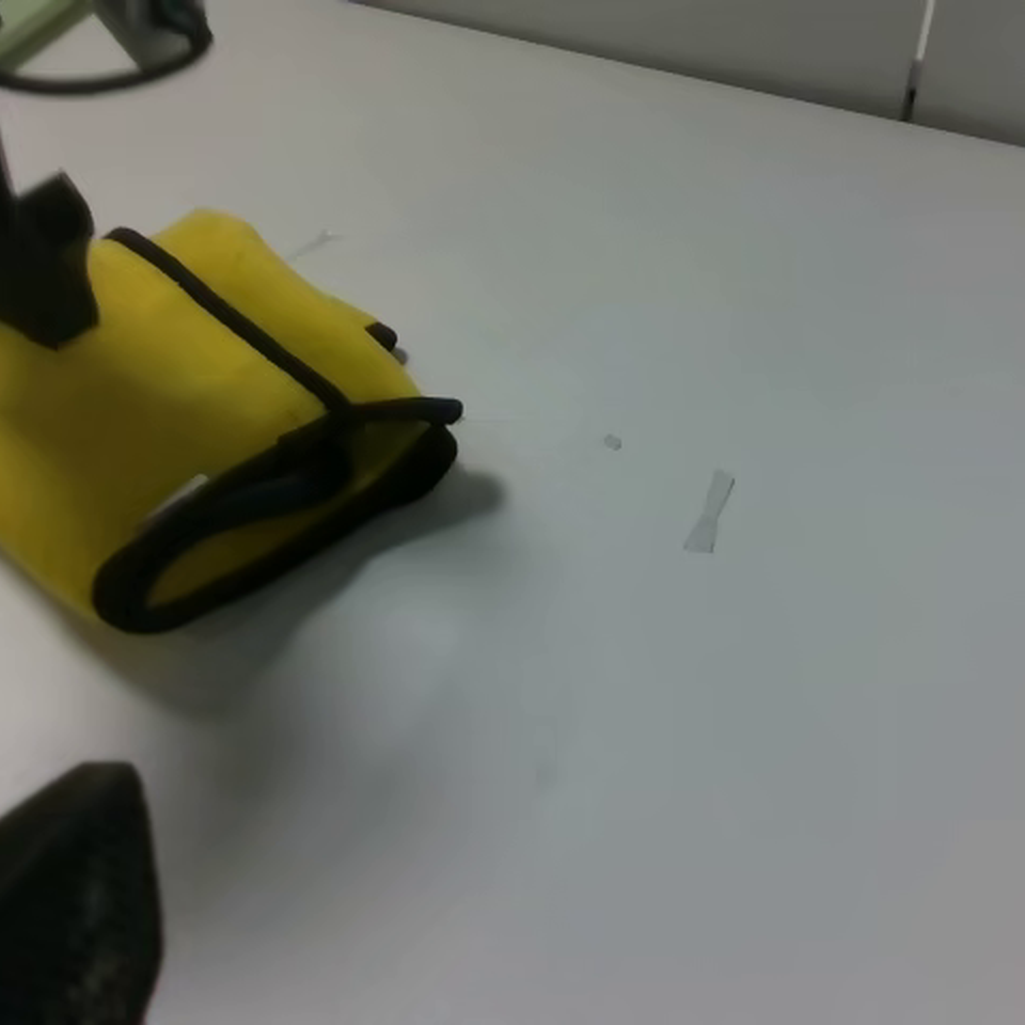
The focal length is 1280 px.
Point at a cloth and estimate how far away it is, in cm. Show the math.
Position in the image: (231, 396)
Opposite edges: (1, 545), (348, 307)
Size in pixels = sqrt((348 - 1)^2 + (545 - 307)^2) = 421 px
Physical size: about 14.9 cm
Depth = focal length * physical size / size in pixels = 1280 * 14.9 / 421 = 45.3 cm
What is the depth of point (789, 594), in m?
0.455
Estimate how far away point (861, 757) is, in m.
0.413
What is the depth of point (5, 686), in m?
0.428
